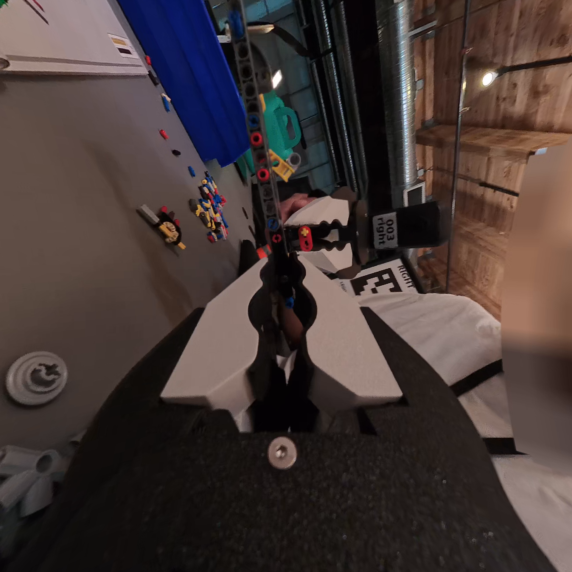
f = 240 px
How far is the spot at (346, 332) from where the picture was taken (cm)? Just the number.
8.5
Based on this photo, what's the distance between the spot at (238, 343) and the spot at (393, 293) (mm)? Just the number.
464
